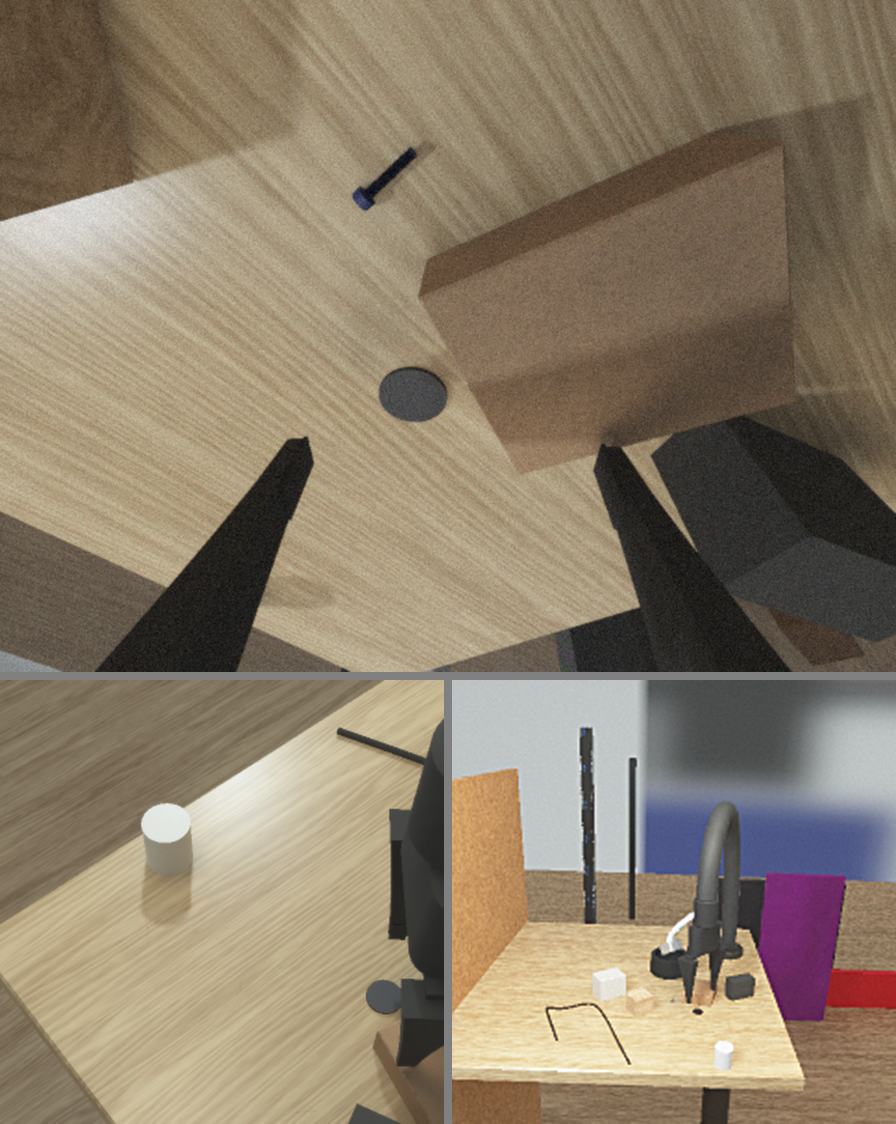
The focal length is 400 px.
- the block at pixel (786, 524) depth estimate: 0.103m
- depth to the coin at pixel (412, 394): 0.140m
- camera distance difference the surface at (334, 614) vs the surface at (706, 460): 0.104m
